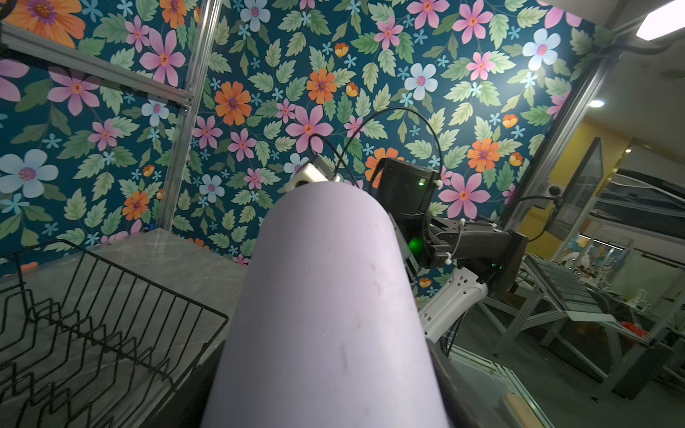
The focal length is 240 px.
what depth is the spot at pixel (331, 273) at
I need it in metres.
0.078 metres
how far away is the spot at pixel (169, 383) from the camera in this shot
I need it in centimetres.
39.7 centimetres
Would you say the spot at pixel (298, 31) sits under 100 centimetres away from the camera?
yes
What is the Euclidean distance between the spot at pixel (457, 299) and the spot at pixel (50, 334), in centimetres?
71.3 centimetres
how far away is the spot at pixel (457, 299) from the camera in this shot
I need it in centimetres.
46.3 centimetres
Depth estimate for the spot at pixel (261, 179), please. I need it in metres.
0.779 metres
